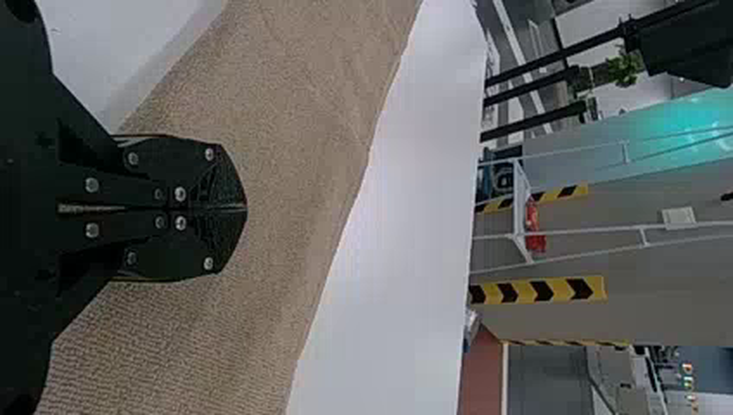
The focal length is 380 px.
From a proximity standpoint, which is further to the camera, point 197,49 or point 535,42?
point 535,42

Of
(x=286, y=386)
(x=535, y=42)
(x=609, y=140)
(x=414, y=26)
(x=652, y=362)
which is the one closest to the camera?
(x=286, y=386)

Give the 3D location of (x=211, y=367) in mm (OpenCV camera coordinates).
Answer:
(-86, 87, 201)

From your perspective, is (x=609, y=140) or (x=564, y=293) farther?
(x=609, y=140)

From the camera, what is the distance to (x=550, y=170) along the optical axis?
8.159 ft

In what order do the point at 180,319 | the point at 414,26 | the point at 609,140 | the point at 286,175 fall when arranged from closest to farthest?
the point at 180,319 → the point at 286,175 → the point at 414,26 → the point at 609,140

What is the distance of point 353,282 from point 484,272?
214.9cm

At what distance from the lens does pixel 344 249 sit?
0.322 m

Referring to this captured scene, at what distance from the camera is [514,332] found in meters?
2.583

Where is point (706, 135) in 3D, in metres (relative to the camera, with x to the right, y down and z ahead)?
(1.802, -0.379, 2.008)

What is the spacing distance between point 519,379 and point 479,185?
190.7 centimetres

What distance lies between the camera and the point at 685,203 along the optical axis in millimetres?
1894

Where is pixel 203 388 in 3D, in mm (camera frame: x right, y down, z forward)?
(-89, 96, 196)

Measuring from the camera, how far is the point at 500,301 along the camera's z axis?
222.8 centimetres

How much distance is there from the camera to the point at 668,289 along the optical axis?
1764mm

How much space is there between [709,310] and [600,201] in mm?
716

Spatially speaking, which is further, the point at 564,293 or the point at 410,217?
the point at 564,293

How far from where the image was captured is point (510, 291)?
2.191 meters

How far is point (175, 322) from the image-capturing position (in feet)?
0.629

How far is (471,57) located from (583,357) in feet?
20.278

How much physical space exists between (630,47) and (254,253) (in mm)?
2289

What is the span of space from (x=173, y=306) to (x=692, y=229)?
91.53 inches

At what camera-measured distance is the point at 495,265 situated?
2301 mm
